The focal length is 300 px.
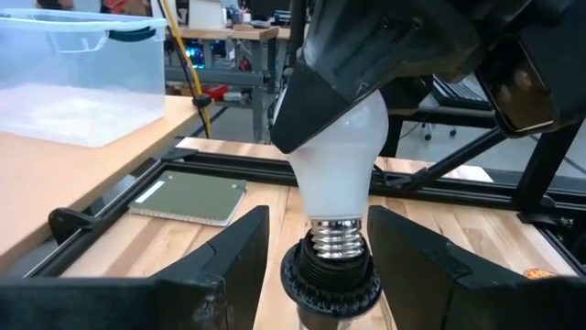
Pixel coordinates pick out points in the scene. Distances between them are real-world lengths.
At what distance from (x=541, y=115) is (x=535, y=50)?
0.028 m

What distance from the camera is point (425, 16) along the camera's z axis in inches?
3.63

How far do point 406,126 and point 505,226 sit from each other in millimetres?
531

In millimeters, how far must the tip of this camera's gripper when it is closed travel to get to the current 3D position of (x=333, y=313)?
50

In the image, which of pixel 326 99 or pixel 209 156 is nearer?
pixel 326 99

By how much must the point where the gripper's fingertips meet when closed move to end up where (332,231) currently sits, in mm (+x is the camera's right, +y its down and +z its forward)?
(7, 10, 26)

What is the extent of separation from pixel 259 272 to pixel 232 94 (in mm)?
2597

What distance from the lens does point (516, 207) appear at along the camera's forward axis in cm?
56.3

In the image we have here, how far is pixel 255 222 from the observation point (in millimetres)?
86

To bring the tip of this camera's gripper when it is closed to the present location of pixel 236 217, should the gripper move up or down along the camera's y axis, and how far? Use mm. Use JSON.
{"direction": "down", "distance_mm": 65}

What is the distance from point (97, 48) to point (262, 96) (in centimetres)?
182.6

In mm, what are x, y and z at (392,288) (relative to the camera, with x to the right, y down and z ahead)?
(28, 34, 85)

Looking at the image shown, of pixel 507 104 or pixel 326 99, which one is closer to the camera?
pixel 326 99

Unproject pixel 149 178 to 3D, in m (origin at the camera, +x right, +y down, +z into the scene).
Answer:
(-0.280, 0.020, 0.568)

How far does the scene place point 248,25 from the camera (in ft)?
7.831

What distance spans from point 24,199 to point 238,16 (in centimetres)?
227.5

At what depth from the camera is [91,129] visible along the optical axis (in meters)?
0.656

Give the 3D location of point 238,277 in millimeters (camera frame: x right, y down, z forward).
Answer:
(-12, 24, 65)

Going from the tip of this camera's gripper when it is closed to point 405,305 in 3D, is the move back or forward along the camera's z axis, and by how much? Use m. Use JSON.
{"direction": "back", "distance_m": 0.032}

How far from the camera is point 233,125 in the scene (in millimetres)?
2717

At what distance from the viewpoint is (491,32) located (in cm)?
12.4

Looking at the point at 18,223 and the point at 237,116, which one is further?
the point at 237,116

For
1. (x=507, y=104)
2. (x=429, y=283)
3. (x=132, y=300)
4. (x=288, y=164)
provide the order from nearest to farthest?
(x=132, y=300)
(x=429, y=283)
(x=507, y=104)
(x=288, y=164)

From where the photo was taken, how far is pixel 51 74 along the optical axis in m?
0.594

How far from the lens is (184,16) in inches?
84.09

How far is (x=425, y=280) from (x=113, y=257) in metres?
0.457

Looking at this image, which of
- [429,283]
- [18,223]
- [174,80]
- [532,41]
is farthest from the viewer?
[174,80]
